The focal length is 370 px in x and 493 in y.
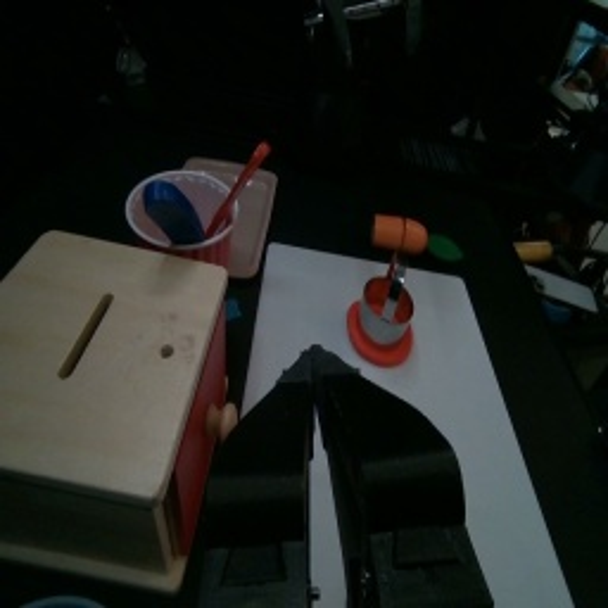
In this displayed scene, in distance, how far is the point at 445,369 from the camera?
0.41 metres

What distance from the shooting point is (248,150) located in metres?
0.67

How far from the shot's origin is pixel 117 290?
26.2 centimetres

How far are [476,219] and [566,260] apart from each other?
39.0 centimetres

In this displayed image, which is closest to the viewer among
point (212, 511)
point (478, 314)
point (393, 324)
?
point (212, 511)

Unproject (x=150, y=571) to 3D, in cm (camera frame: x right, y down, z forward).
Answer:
(-10.6, 13.3, 25.0)

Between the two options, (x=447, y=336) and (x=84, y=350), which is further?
(x=447, y=336)

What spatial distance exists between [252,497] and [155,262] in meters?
0.25

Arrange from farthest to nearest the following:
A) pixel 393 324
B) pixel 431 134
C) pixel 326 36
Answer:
pixel 431 134, pixel 326 36, pixel 393 324

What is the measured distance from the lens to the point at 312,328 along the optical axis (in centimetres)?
41.9

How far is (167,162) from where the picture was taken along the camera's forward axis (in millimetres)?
606

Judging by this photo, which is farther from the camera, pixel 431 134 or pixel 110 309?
pixel 431 134

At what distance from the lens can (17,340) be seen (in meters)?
0.23

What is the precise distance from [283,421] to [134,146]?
64.4cm

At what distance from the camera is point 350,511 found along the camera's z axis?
0.11 metres

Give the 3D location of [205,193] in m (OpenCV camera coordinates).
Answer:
(-0.103, -0.089, 0.378)

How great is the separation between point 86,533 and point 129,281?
12.7 cm

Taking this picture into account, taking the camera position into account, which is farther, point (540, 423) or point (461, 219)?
point (461, 219)

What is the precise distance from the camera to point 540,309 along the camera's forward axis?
1.649 ft

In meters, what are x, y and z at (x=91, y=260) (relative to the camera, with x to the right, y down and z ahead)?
(-0.161, -0.028, 0.276)

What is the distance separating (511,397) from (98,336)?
397 mm

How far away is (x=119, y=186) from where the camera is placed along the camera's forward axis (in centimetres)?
54.7

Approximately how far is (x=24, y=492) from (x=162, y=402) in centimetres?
8.2
